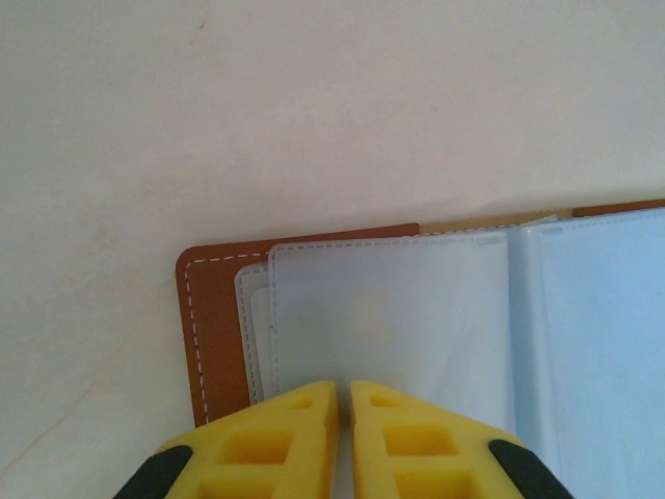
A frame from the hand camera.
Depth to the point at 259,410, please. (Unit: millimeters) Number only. 76
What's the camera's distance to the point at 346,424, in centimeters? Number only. 9.3
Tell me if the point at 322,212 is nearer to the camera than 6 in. yep
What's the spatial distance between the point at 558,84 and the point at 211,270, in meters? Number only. 0.103
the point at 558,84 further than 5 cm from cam yep
